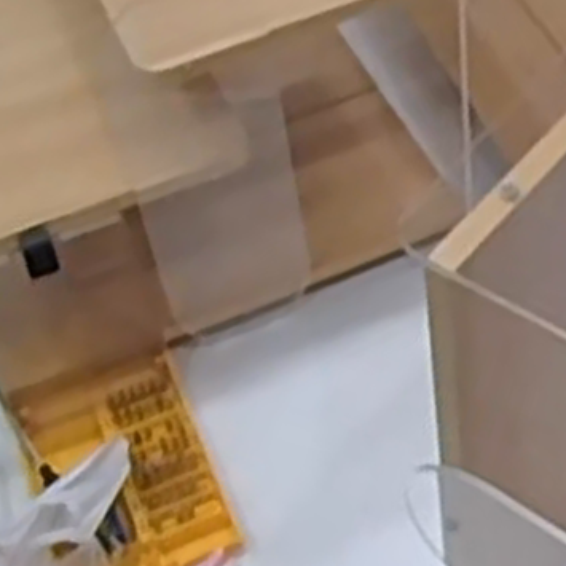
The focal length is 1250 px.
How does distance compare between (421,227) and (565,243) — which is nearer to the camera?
(565,243)

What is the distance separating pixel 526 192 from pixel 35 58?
0.476 metres

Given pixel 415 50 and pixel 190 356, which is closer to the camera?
pixel 190 356

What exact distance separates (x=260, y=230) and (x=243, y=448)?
0.157 metres

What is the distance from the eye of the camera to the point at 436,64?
933 millimetres

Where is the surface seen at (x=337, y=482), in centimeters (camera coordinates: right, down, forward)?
(3.5, 12.5, 80.4)

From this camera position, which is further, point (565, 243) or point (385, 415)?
point (385, 415)

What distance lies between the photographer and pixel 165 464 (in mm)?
804

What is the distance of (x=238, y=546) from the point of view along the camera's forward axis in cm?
78.0

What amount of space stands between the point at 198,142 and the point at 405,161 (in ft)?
0.711

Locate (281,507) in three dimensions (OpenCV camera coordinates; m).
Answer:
(-0.001, 0.139, 0.794)

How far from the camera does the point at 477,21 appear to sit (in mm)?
1038

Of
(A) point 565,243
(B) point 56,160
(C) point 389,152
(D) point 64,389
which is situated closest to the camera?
(A) point 565,243

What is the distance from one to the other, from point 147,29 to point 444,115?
11.25 inches

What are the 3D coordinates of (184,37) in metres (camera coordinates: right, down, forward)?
(-0.057, -0.141, 0.712)

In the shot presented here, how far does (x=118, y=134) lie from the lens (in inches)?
30.26

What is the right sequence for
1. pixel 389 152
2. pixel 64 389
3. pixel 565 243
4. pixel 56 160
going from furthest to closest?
pixel 389 152 → pixel 64 389 → pixel 56 160 → pixel 565 243

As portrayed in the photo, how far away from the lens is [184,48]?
2.320 feet

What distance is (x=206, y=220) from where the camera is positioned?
0.877m

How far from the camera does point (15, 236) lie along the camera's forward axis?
0.741 meters

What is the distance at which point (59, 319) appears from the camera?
2.912ft

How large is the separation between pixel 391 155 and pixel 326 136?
52 millimetres

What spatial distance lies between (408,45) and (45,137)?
311 mm
